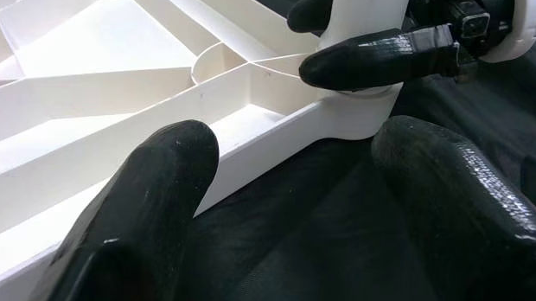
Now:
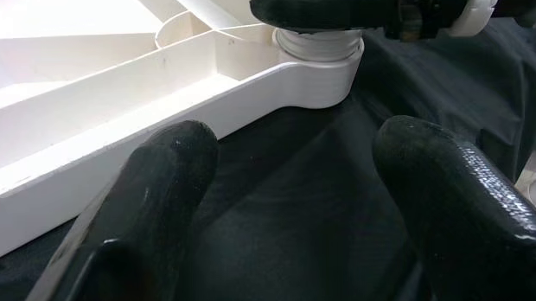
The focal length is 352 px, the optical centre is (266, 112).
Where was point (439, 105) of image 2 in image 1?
[478, 132]
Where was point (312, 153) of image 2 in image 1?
[352, 186]
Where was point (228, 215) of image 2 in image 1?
[273, 255]
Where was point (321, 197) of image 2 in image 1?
[365, 234]
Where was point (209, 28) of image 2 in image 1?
[244, 61]
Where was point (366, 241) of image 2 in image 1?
[416, 282]
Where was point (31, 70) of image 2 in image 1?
[68, 106]
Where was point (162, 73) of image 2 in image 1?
[198, 108]
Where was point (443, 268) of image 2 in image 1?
on the gripper
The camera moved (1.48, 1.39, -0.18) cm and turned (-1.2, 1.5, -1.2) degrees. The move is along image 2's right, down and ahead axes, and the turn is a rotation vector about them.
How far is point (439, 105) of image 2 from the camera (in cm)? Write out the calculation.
Match in image 1: (478, 132)
Lens distortion: small
With the camera's turn undone = (478, 132) rotated by (1.2, -1.5, 1.2) degrees = (465, 129)
Disparity in x = 465 - 439 = 26 px
Pixels from centre = 465 - 266 = 199 px
Depth = (focal length · move right - pixels from centre · move ahead) / disparity = (352 · 1.48 - 199 · (-0.18)) / 26 = (520.96 - (-35.82)) / 26 = 556.78 / 26 = 21.4 cm
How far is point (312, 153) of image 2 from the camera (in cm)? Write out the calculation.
Match in image 1: (352, 186)
Lens distortion: small
With the camera's turn undone = (352, 186) rotated by (1.2, -1.5, 1.2) degrees = (340, 180)
Disparity in x = 340 - 312 = 28 px
Pixels from centre = 340 - 266 = 74 px
Depth = (focal length · move right - pixels from centre · move ahead) / disparity = (352 · 1.48 - 74 · (-0.18)) / 28 = (520.96 - (-13.32)) / 28 = 534.28 / 28 = 19.1 cm
